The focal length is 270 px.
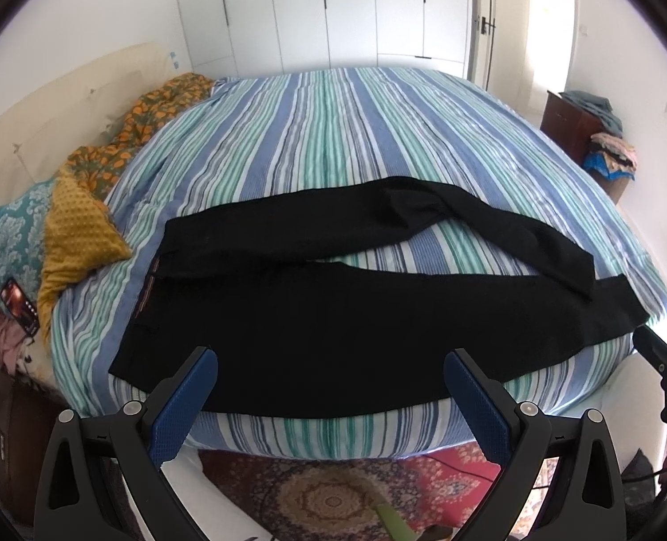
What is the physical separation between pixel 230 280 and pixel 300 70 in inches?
88.61

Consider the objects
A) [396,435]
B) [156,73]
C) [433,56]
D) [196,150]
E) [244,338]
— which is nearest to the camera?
[396,435]

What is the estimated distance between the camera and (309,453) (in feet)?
0.92

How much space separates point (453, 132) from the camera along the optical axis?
2.276ft

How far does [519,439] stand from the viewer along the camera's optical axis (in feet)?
0.18

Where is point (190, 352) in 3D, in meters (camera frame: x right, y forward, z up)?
(-0.191, 0.320, -0.110)

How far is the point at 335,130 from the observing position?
0.73 metres

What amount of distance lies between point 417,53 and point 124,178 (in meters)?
2.32

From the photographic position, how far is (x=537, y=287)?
349mm

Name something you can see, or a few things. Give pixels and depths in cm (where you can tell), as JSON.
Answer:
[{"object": "mustard dotted cushion", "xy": [73, 227]}, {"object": "red patterned rug", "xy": [333, 497], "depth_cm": 54.0}]

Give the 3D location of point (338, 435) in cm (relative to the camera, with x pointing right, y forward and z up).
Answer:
(0.6, 26.2, -18.2)

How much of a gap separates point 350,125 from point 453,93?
0.68 meters

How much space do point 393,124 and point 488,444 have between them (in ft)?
2.76

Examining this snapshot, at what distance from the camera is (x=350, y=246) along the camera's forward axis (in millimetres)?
432

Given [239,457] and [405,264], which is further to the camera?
[239,457]

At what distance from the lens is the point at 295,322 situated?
1.130 ft

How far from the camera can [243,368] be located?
0.30 m

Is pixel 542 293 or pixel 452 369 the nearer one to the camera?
pixel 452 369
